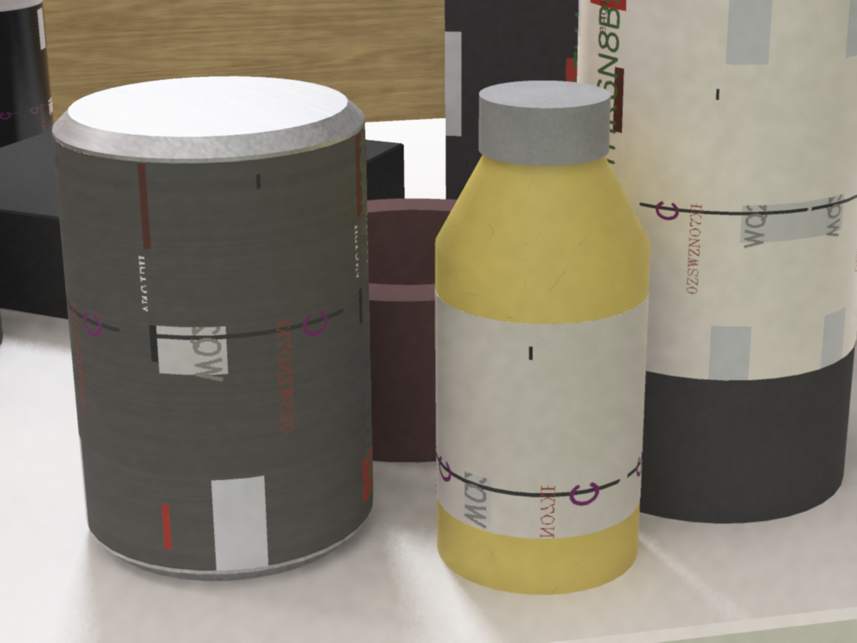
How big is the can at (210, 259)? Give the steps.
True span ~ 12.6 cm
Endpoints: (207, 77), (218, 580)
Span in pixels = sqrt((218 - 207)**2 + (580 - 77)**2) = 503 px
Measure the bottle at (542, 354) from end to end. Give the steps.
True span ~ 12.1 cm
Endpoints: (542, 81), (542, 594)
Span in pixels = 594 - 81 = 513 px
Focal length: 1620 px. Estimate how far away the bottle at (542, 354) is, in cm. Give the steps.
Depth = focal length * true span / span in pixels = 1620 * 12.1 / 513 = 38.2 cm
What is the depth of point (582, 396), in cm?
36.9
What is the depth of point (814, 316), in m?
0.405
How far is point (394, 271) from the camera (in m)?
0.529
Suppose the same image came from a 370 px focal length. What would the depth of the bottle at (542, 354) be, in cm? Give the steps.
Depth = focal length * true span / span in pixels = 370 * 12.1 / 513 = 8.7 cm
